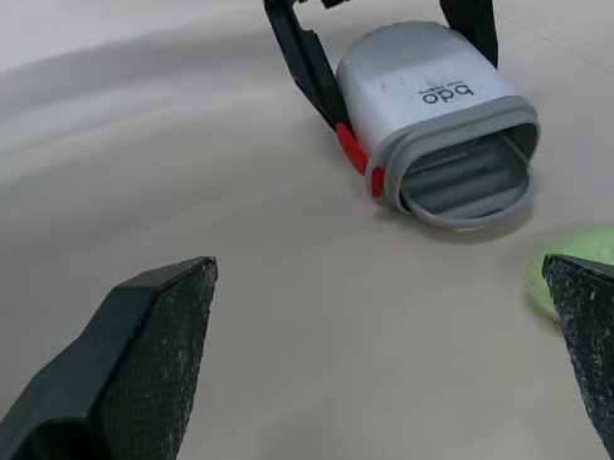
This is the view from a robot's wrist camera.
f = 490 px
Is the white-and-grey plastic soap case's width bigger than 6 inches?
No
How far does the white-and-grey plastic soap case lie from the point of view of this shot? Round it.
7 inches, roughly.
